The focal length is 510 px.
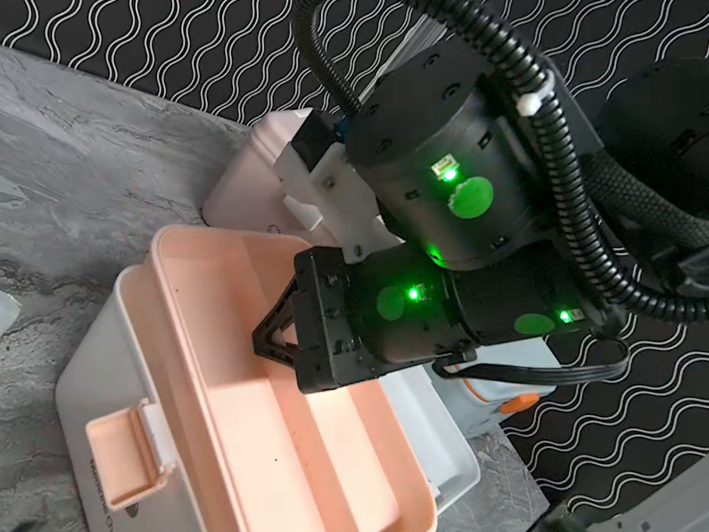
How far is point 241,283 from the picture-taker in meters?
0.357

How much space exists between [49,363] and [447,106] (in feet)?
1.182

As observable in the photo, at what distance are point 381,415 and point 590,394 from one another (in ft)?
1.799

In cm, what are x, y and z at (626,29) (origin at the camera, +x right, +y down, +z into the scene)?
(39.3, -32.5, 79.2)

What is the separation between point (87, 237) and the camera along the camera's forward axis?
0.475 meters

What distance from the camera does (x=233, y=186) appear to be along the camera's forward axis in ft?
1.923

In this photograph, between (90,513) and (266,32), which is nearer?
(90,513)

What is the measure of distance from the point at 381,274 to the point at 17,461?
0.902 ft

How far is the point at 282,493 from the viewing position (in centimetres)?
30.7

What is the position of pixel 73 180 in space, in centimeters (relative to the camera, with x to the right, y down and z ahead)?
(-29.9, -8.5, 50.9)

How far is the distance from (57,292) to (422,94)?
37.5 cm

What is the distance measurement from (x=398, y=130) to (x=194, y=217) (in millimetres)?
488

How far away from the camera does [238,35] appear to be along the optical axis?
76.6 centimetres

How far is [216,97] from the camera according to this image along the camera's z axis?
2.698 ft

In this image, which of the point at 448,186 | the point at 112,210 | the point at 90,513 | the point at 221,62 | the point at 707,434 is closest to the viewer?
the point at 448,186

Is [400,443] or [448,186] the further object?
[400,443]

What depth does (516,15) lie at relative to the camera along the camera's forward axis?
0.898 m

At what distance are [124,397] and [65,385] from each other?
85 mm

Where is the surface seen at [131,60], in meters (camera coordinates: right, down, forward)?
(-0.321, -0.275, 0.696)

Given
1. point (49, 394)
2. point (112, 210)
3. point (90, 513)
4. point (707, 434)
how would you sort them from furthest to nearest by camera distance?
point (707, 434), point (112, 210), point (49, 394), point (90, 513)

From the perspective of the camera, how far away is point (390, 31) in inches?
37.27

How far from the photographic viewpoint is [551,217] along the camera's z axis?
6.96 inches

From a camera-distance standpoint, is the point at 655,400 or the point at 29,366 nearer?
the point at 29,366
